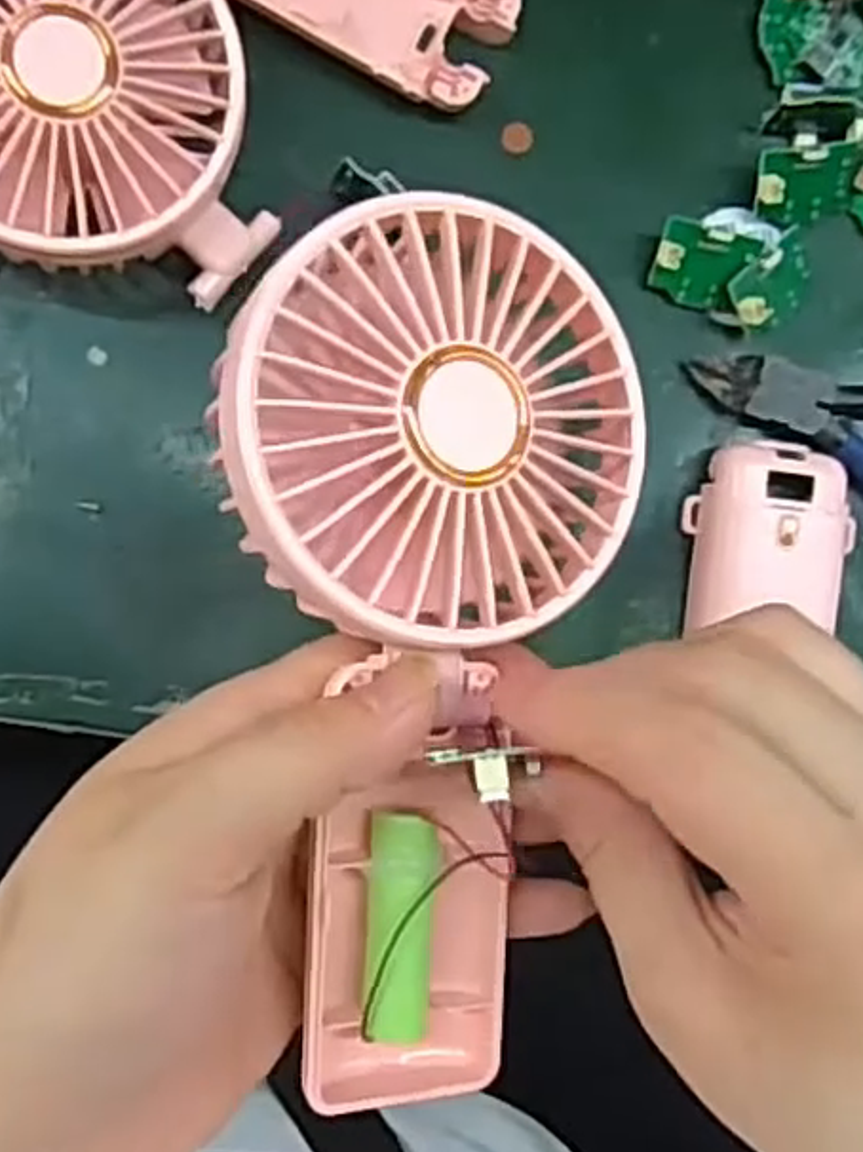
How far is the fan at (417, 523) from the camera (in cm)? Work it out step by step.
Edges: (370, 197), (487, 1086)
Real size: about 19.1 cm
Size in the image = sqrt((487 - 370)^2 + (1086 - 197)^2) = 897 px
Focal length: about 1200 px
Distance = focal length * real size / size in the image = 1200 * 19.1 / 897 = 25.6 cm
